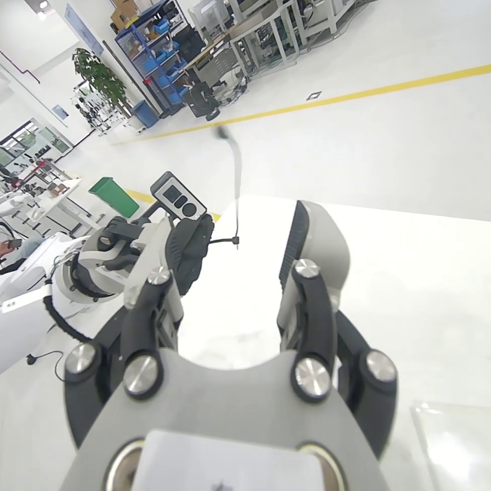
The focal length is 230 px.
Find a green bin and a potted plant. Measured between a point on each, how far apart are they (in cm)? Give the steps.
Green bin: pixel (107, 189), depth ≈ 237.5 cm
Potted plant: pixel (89, 67), depth ≈ 431.4 cm
Offset across the image ≈ 291.6 cm
Depth offset = 431.4 - 237.5 = 193.9 cm
Total distance = √(offset across the image² + depth offset²) = √(291.6² + 193.9²) = 350.2 cm
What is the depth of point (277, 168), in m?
1.829
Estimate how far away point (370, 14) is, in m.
2.823
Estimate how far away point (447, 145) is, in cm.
119.3
